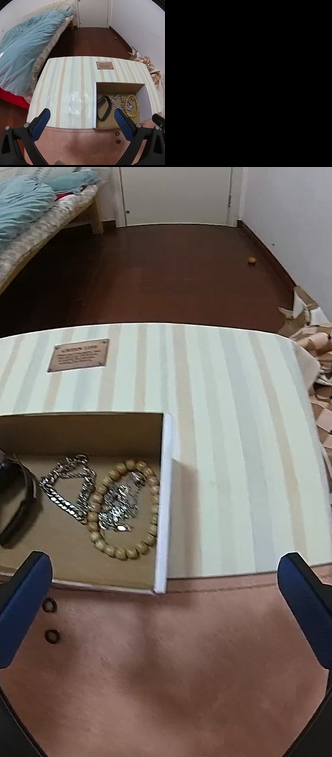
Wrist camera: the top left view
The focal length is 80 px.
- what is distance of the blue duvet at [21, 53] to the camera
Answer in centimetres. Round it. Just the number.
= 26
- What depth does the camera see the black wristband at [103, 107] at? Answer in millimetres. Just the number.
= 236
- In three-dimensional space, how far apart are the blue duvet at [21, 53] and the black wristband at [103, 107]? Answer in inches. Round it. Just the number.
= 16
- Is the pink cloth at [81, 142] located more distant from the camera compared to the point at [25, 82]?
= no
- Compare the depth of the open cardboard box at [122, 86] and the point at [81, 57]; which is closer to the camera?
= open cardboard box at [122, 86]
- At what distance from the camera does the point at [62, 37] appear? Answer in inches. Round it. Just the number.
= 60
